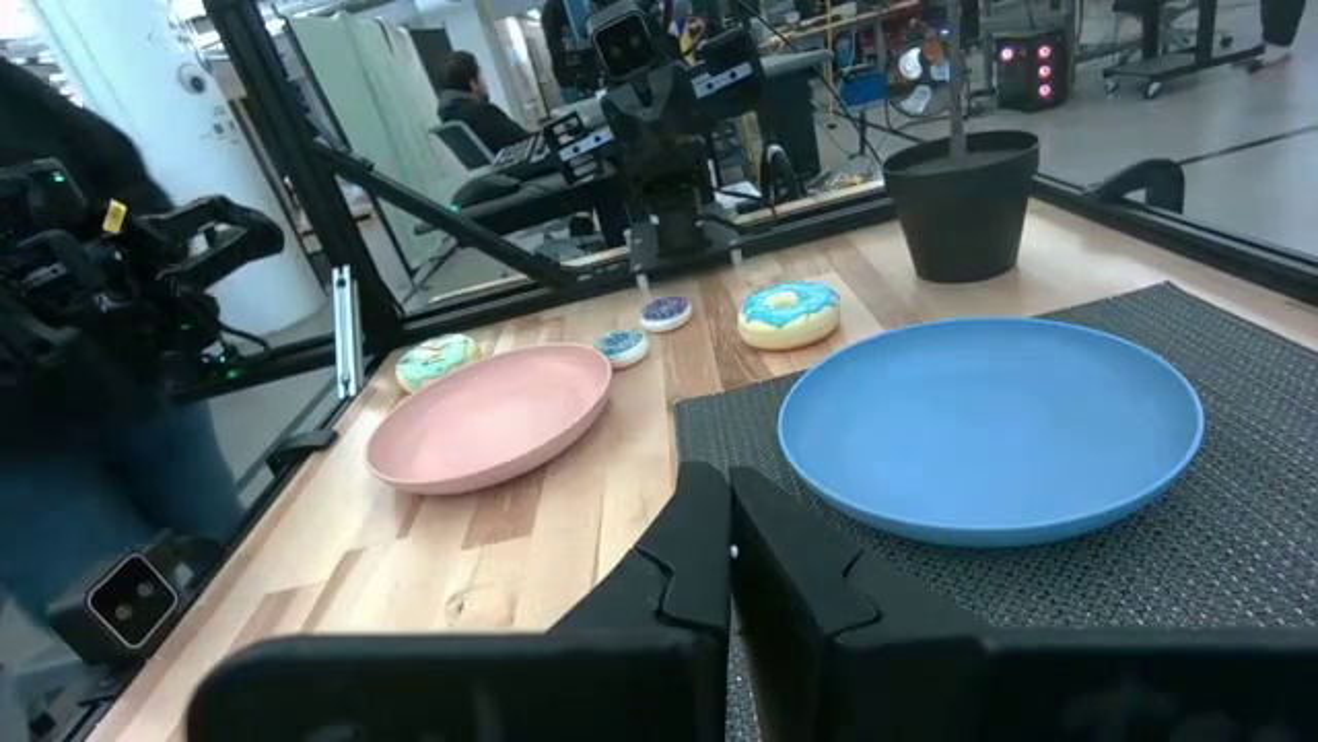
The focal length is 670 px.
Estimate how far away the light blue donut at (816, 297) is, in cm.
55.1
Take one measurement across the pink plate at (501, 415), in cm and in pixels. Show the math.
True size: about 18.4 cm
Edges: (372, 469), (611, 373)
Size in the image = sqrt((611 - 372)^2 + (469 - 373)^2) = 258 px
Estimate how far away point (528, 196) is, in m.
1.13
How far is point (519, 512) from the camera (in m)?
0.42
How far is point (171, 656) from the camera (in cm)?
37.9
